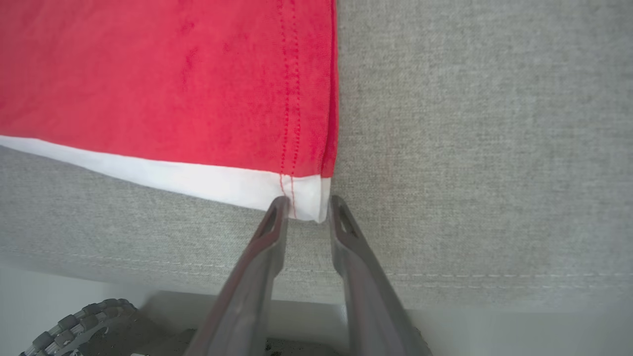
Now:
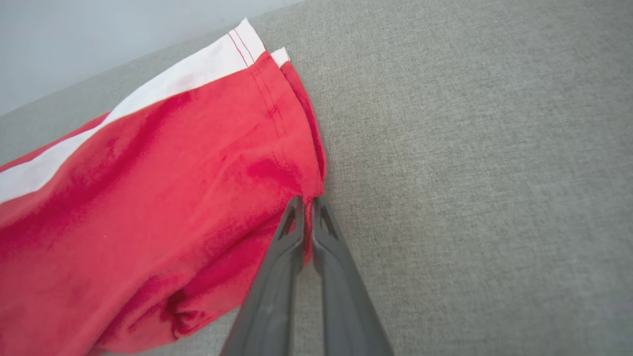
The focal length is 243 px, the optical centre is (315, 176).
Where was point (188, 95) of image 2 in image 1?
out of view
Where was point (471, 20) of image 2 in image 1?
out of view
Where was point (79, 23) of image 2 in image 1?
out of view
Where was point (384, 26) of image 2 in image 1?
out of view
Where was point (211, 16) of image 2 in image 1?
out of view
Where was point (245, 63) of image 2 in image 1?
out of view
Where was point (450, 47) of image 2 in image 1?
out of view
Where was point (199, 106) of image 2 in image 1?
out of view
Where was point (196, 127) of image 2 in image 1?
out of view
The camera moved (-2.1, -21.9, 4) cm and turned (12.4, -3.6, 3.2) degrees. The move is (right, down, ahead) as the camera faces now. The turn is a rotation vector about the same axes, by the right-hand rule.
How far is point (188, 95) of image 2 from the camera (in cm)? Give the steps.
Match in image 1: out of view, so can't triangulate
Depth ≈ 18.8 cm
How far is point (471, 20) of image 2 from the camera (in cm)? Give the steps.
Match in image 1: out of view, so can't triangulate
Depth ≈ 15.3 cm
